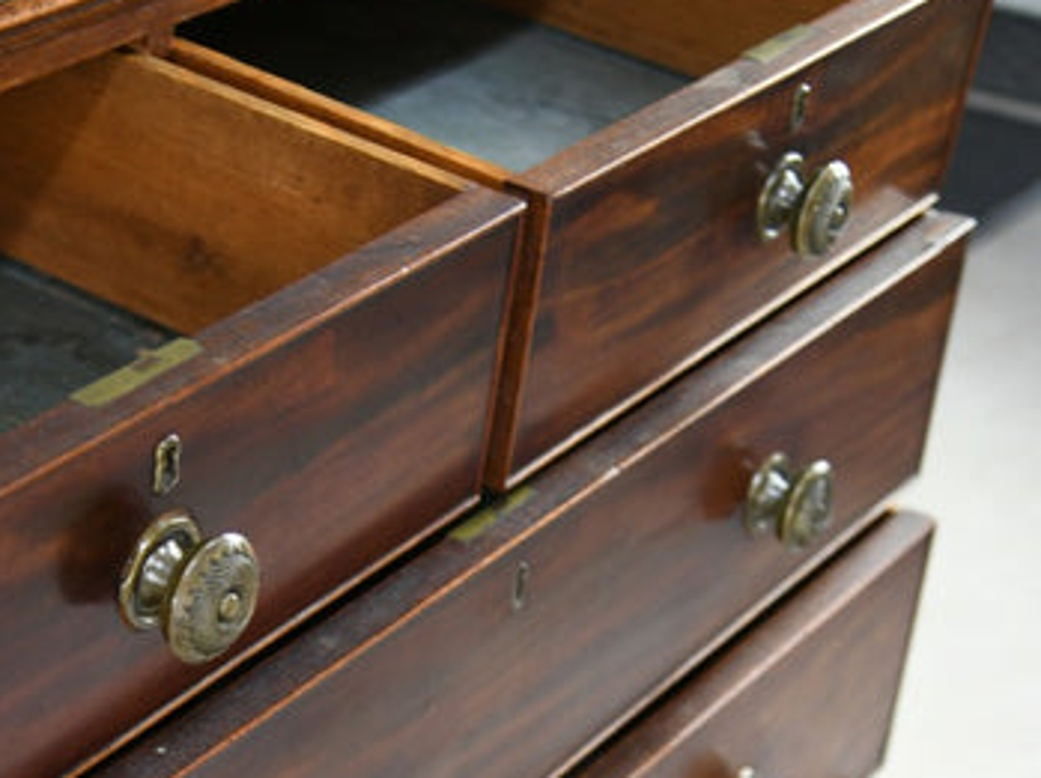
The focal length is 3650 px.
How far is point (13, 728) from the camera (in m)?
1.492
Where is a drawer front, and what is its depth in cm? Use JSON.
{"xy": [705, 195], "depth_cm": 174.7}
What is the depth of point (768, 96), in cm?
174.3
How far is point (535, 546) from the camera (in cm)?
175.1
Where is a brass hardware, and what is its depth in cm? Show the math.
Pixel: (189, 585)
Edge pixels: (141, 538), (240, 633)
Span in pixels = sqrt((240 - 141)**2 + (633 - 538)**2) = 137 px
Actual span ~ 5.7 cm
Depth = focal length * actual span / span in pixels = 3650 * 5.7 / 137 = 151.9 cm
